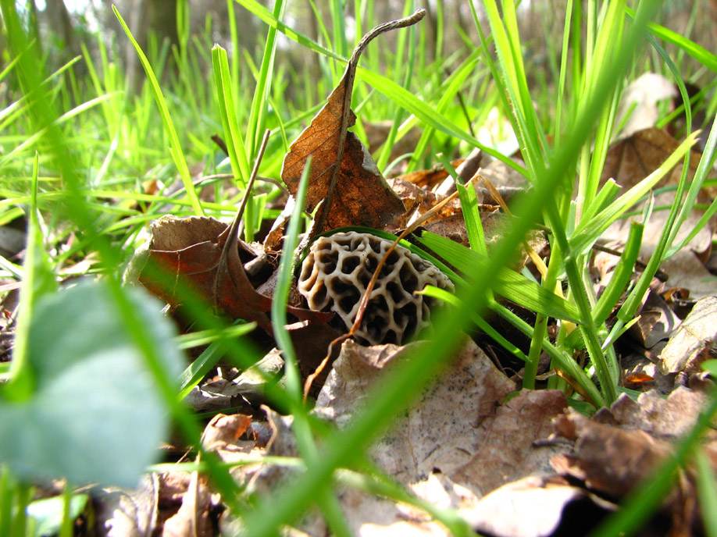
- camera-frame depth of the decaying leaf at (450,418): 127 mm.
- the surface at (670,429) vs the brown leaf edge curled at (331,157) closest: The surface at (670,429).
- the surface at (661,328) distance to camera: 159 mm.
